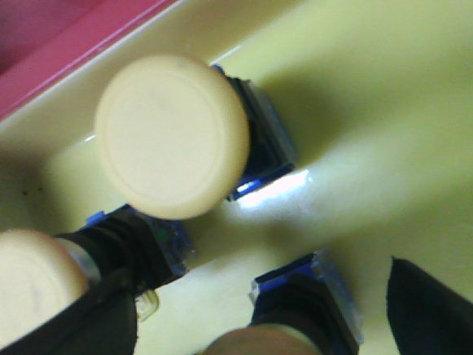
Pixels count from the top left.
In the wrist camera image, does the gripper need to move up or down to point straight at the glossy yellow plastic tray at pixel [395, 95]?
Up
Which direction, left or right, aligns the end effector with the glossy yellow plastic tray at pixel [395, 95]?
Right
